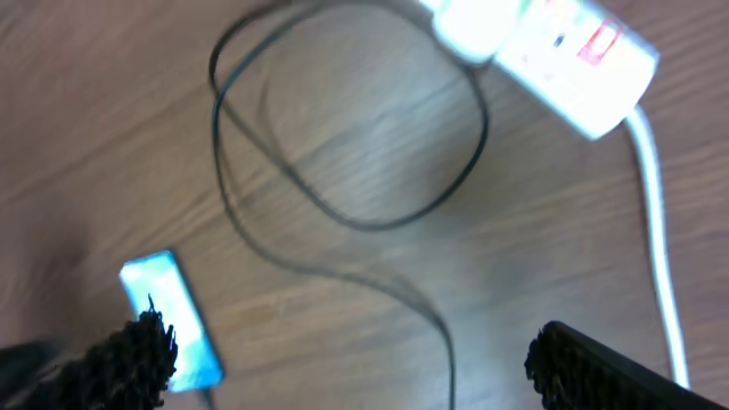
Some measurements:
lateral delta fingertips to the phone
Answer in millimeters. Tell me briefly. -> About 229 mm left.
